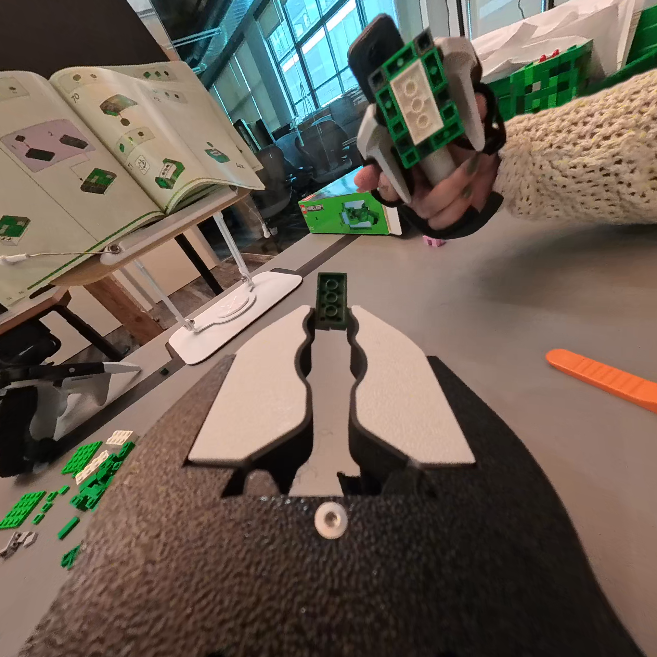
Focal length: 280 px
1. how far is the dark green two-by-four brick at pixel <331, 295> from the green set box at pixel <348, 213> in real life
~42 centimetres
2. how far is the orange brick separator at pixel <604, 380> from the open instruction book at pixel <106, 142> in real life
~52 centimetres
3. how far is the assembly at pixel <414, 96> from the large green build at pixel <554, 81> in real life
~30 centimetres
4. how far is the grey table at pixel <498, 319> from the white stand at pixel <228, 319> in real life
~37 centimetres
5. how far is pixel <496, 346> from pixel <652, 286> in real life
~12 centimetres
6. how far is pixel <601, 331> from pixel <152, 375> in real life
~51 centimetres
